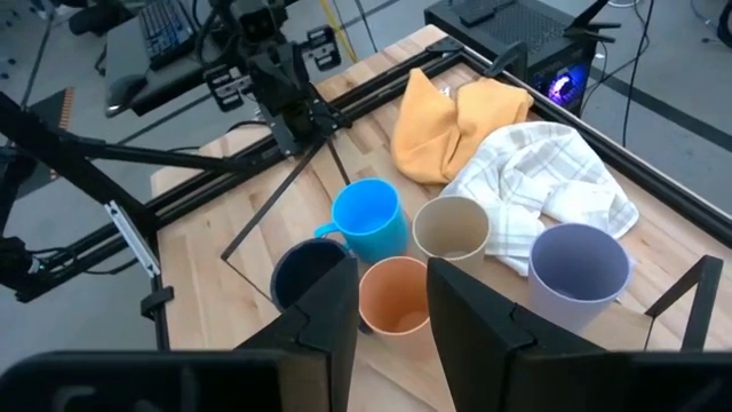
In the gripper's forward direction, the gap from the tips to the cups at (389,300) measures ten inches.
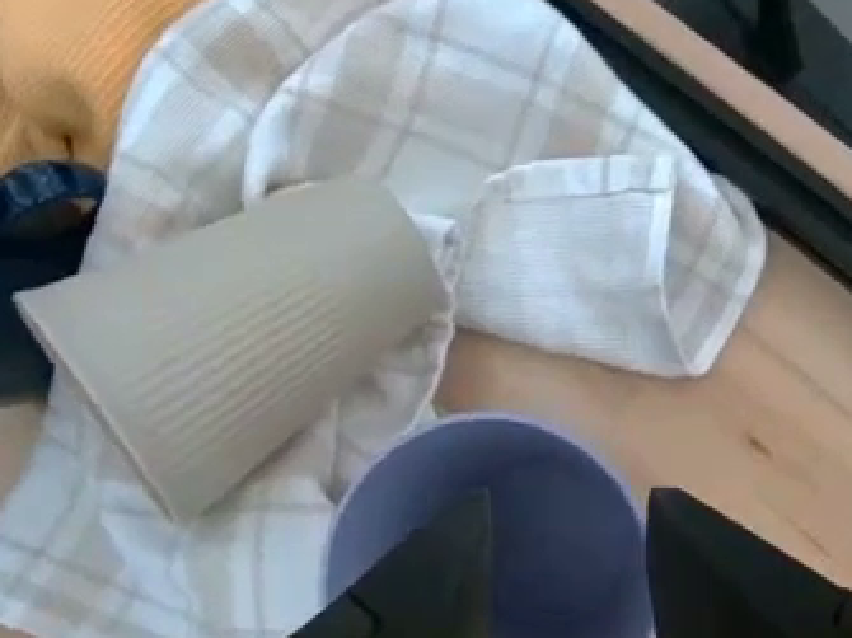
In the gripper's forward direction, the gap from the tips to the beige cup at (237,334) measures five inches.
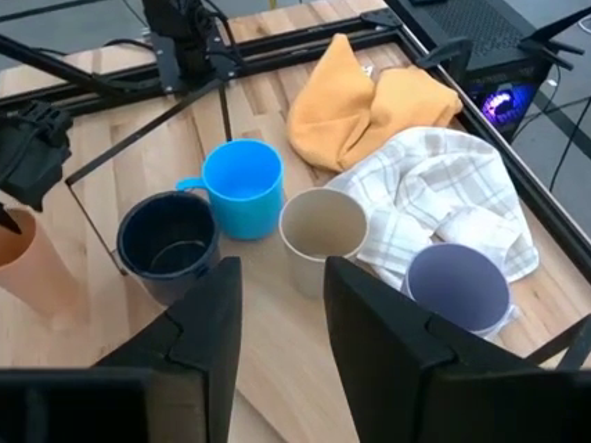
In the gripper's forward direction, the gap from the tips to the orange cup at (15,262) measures twelve inches.
